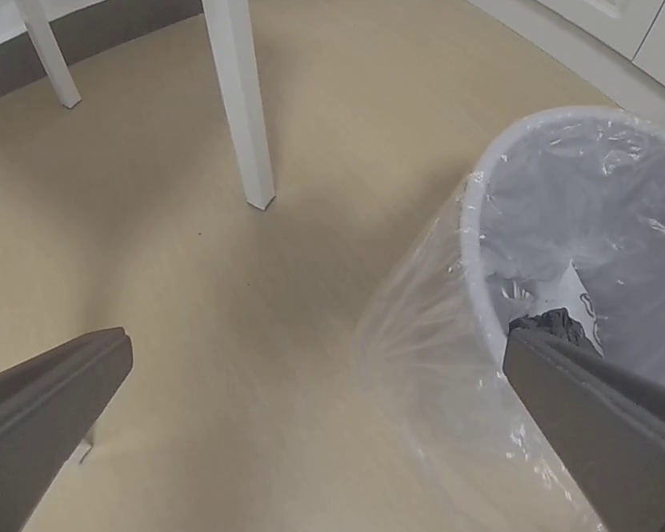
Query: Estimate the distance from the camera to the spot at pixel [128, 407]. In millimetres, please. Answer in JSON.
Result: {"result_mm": 388}
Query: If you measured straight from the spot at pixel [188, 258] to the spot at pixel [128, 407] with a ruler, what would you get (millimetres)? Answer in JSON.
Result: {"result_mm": 170}
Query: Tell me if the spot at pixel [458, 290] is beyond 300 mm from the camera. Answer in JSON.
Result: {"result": false}
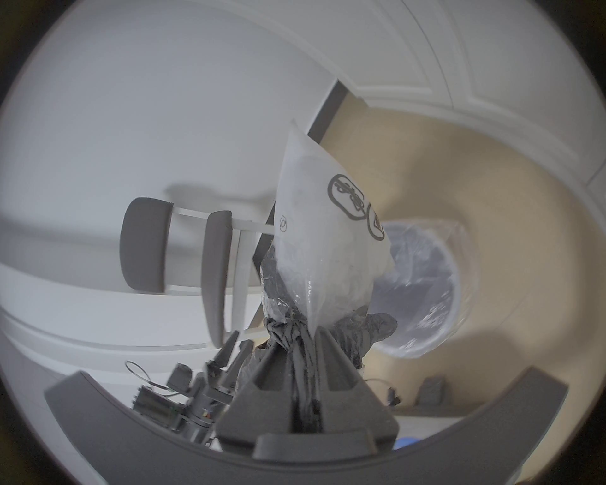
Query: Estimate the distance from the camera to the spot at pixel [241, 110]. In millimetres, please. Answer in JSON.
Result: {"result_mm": 533}
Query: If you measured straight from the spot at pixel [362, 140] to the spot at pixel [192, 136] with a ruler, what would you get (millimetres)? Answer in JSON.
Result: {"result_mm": 699}
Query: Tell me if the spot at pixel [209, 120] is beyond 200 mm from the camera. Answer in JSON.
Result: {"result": true}
